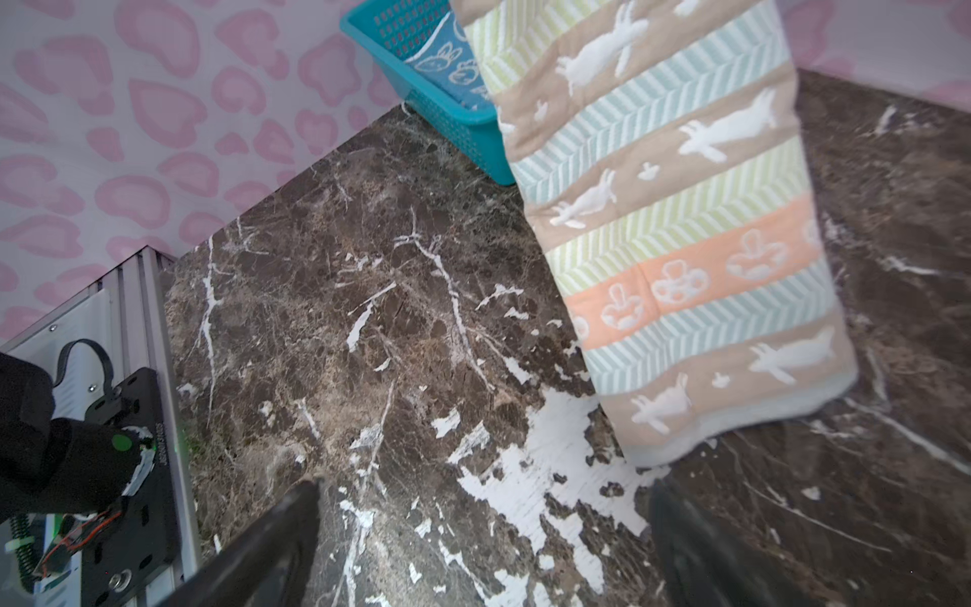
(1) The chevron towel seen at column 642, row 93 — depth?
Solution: About 16.3 centimetres.
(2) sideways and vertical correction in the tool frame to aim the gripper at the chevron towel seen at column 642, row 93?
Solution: Right: 7.9 centimetres, up: 9.8 centimetres.
